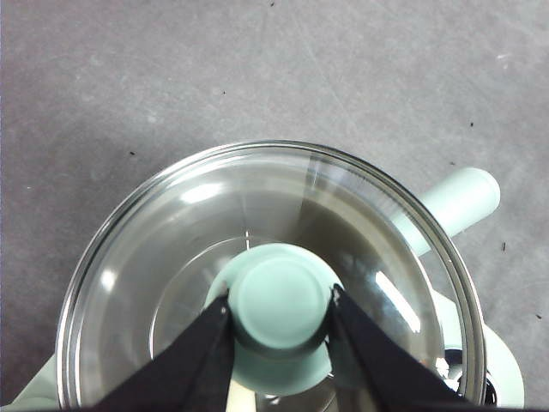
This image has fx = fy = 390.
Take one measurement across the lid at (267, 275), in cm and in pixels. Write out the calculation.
Real size: about 15.4 cm
Opposite edges: (74, 275), (467, 275)
Size in pixels = 467 - 74 = 393 px
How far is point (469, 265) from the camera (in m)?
0.335
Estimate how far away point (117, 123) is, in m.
0.353
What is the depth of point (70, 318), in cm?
14.5
